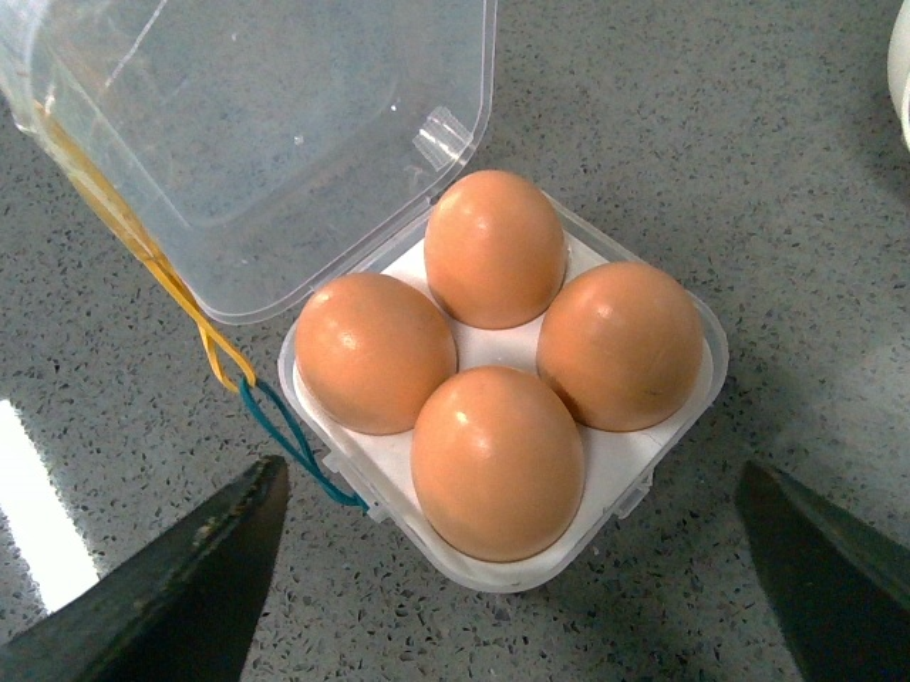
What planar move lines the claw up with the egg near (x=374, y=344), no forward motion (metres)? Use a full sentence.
0.028 m to the left and 0.002 m up should do it.
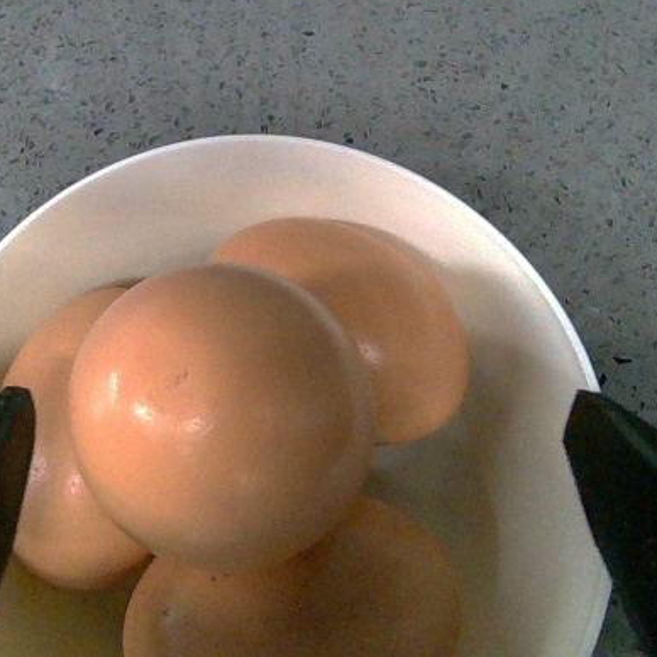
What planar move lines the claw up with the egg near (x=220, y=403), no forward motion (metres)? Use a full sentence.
0.009 m to the left and 0.015 m up should do it.
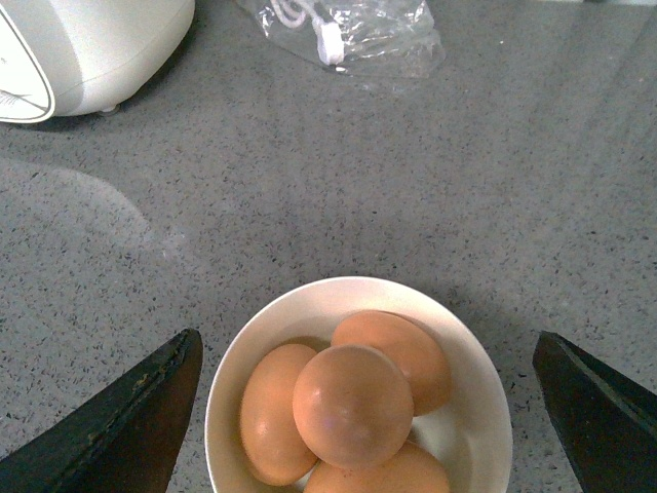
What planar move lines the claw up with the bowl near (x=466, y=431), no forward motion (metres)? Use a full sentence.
0.050 m to the right and 0.083 m down should do it.
